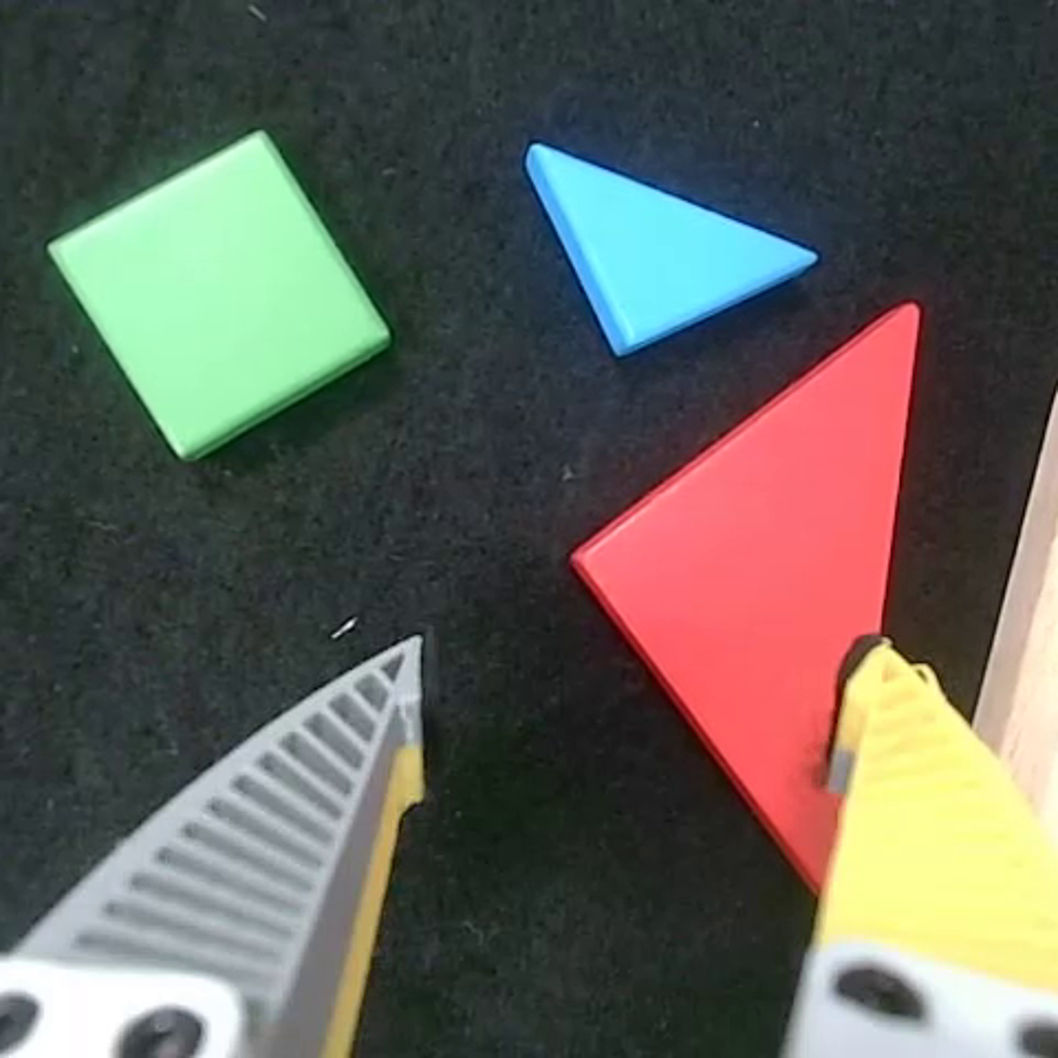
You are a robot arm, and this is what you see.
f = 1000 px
Query: How far should the jaws open to grab the green square located at (219, 294)? Use cm. A rough figure will do.
Result: 3 cm wide.
Query: What distance is there between the blue triangle located at (664, 247) and the red triangle located at (776, 554)? Use cm. A rough figure will do.
Result: I get 5 cm.
